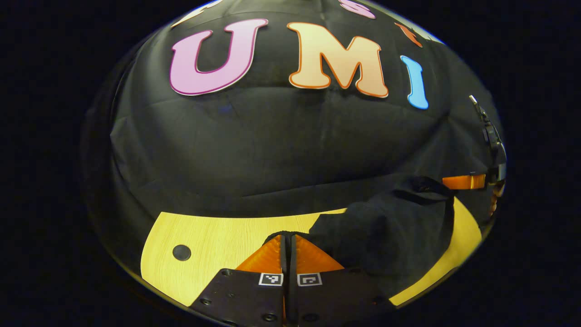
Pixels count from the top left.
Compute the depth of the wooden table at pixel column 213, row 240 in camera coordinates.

23 centimetres

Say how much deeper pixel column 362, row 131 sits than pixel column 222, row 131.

7 centimetres

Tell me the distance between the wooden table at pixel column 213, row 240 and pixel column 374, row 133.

57 centimetres

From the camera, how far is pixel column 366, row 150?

45 centimetres

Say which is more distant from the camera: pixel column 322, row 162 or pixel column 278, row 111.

pixel column 322, row 162

